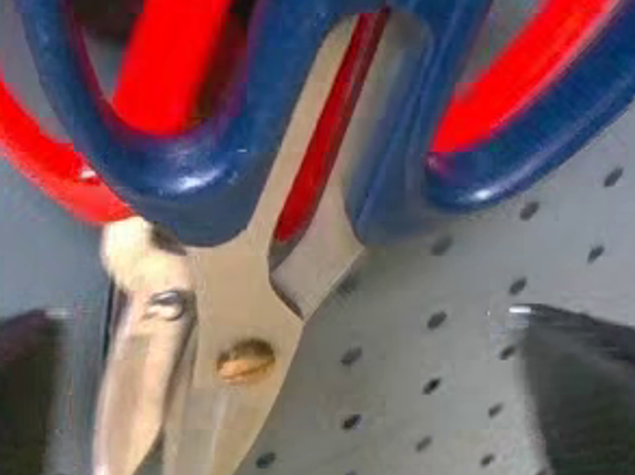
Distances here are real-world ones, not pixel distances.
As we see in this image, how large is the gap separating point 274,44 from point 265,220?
0.090 ft

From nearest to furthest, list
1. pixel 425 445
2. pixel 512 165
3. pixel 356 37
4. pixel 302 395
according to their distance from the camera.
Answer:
pixel 356 37, pixel 512 165, pixel 302 395, pixel 425 445

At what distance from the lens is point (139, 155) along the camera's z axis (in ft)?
0.308

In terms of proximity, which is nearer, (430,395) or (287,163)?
(287,163)

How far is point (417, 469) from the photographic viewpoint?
0.831 ft

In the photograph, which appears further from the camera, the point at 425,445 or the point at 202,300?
the point at 425,445

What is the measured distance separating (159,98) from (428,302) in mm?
129

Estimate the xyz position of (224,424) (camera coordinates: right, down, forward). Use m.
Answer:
(-0.017, 0.033, 0.149)

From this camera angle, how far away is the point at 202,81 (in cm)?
9.4

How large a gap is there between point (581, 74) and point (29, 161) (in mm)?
73

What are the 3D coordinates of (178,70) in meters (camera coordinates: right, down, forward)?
(-0.015, -0.018, 0.091)

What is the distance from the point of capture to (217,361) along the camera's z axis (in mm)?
133

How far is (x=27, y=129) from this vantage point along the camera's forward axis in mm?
115

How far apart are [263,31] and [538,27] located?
48mm

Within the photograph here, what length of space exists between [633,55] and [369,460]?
0.160 metres

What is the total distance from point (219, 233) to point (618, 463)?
0.050 meters

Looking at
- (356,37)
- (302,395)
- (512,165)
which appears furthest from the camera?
(302,395)

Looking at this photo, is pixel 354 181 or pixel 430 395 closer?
pixel 354 181

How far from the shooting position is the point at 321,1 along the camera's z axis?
0.272 feet

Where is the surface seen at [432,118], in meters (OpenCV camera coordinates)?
(0.013, -0.014, 0.100)

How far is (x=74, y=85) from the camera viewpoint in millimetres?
90

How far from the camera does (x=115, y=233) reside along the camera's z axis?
0.412 feet

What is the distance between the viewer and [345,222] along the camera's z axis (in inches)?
4.55
